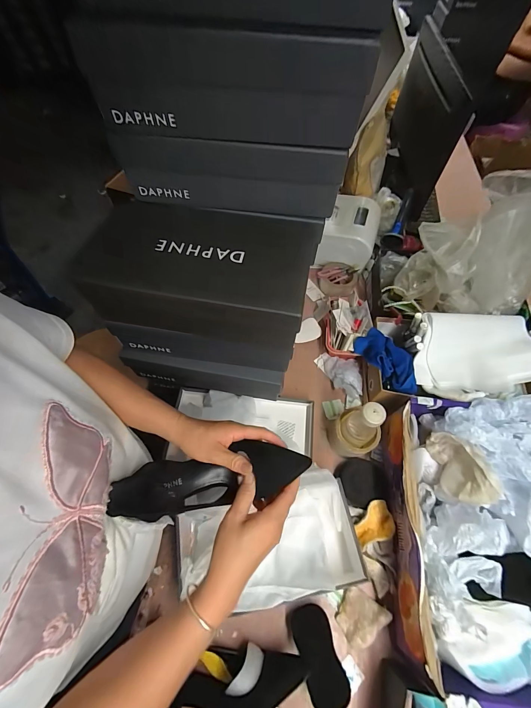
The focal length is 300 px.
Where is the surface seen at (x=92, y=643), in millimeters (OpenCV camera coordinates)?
(-209, 350, 361)

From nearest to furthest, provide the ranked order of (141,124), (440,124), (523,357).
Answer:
(141,124) < (523,357) < (440,124)

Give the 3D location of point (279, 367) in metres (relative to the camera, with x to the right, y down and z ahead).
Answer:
(0.025, 0.023, 0.521)

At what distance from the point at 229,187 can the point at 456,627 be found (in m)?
0.684

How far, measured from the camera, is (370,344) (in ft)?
2.132

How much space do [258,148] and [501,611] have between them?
2.282 feet

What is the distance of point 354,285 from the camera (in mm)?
829

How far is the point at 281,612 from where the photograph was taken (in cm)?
52.7

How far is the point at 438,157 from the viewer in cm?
79.6

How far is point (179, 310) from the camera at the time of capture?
0.387 m

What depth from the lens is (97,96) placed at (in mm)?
338

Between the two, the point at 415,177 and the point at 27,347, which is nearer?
the point at 27,347

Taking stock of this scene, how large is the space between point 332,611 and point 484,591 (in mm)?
237

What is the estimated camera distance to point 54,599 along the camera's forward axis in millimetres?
216

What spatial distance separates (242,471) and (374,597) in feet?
1.236

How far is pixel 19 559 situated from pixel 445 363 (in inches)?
27.13

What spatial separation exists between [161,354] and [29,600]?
14.61 inches

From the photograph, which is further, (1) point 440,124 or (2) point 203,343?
(1) point 440,124

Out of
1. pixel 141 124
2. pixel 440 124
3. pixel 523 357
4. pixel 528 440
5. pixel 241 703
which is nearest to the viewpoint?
pixel 141 124

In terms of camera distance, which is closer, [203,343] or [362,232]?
[203,343]

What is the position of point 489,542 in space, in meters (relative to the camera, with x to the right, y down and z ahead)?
(0.297, 0.250, 0.396)

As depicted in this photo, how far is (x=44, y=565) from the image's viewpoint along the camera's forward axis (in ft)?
0.720

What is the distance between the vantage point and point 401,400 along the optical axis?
0.592 meters
